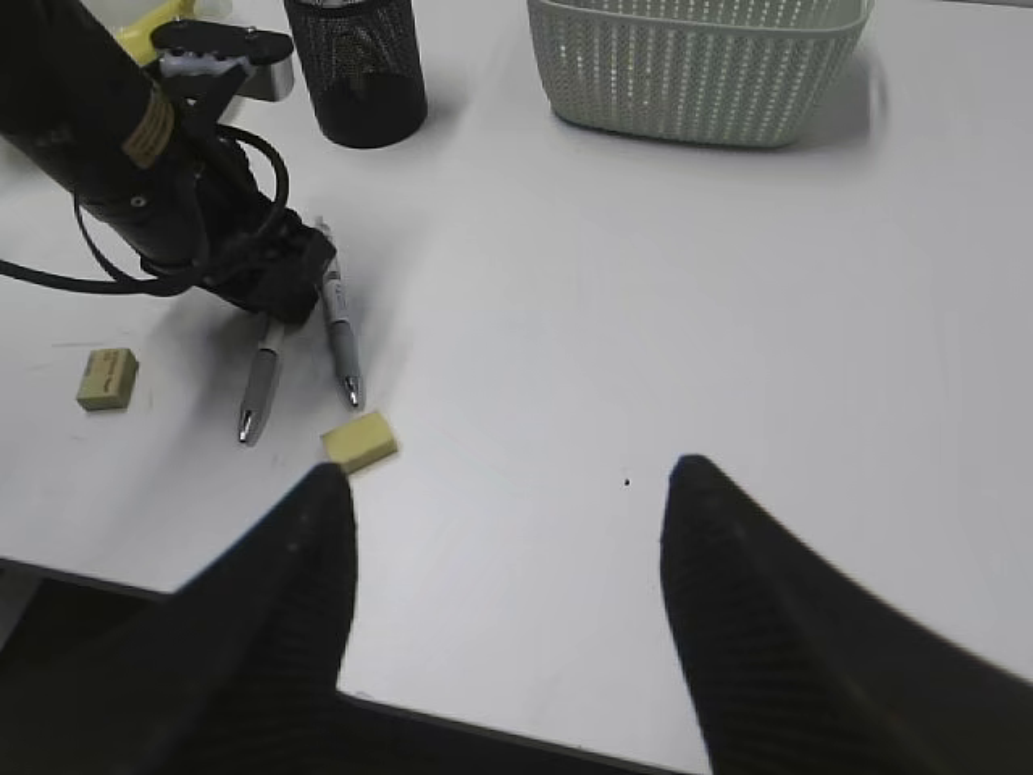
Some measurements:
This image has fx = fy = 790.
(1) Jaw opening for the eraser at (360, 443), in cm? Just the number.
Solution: 2.9
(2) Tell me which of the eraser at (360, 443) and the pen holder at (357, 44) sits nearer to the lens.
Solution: eraser
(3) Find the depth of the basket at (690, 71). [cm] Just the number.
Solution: 45.0
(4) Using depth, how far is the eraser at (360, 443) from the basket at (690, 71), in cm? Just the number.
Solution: 27.7
